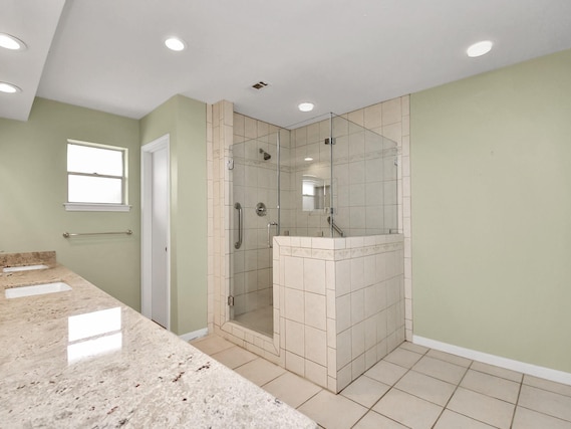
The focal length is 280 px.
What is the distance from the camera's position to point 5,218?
2507 mm

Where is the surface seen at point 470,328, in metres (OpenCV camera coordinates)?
(1.54, 0.95, 2.40)

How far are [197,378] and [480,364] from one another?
2.54 metres

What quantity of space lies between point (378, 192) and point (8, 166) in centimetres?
339

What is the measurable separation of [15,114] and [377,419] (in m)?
3.66

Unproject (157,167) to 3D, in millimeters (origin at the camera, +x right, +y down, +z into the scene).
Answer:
(-1485, -545, 3243)

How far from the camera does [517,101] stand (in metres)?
2.21

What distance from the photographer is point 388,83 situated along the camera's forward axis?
8.31 feet

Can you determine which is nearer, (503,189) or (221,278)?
(503,189)

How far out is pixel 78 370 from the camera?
724 mm

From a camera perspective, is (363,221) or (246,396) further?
(363,221)

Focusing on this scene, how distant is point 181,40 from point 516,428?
3107mm

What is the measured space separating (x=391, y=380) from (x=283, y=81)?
254 centimetres

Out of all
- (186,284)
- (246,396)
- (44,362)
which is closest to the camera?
(246,396)

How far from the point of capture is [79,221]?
9.42 ft

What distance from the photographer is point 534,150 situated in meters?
2.14

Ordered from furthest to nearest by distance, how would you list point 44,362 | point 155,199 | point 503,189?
1. point 155,199
2. point 503,189
3. point 44,362

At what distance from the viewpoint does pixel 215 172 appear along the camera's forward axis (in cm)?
292

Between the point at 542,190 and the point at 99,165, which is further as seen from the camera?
the point at 99,165

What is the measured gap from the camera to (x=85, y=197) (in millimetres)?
2985

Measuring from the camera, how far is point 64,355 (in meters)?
0.81

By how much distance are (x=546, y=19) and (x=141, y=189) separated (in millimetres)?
3666

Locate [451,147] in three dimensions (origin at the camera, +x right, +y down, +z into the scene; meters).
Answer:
(1.45, -0.59, 2.50)
